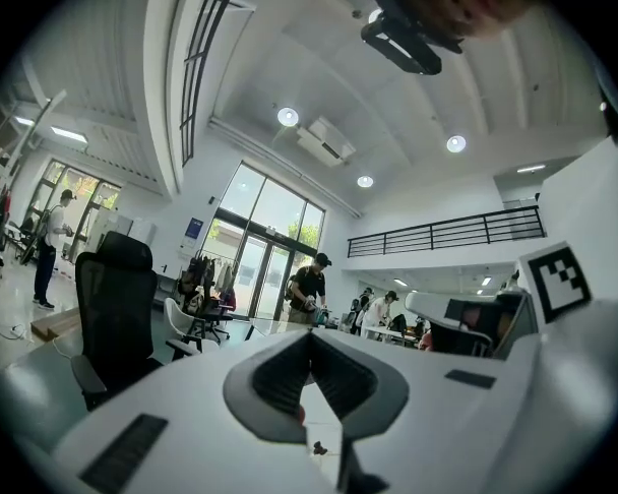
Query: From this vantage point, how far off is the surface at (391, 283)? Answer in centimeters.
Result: around 556.4 centimeters
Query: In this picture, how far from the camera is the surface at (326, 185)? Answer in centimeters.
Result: around 503.2 centimeters
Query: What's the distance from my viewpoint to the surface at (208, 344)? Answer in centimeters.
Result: around 107.6 centimeters
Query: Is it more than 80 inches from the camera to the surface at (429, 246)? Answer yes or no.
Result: yes
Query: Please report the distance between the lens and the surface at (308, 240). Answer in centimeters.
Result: around 493.2 centimeters
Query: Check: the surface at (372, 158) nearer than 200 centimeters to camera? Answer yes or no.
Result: no
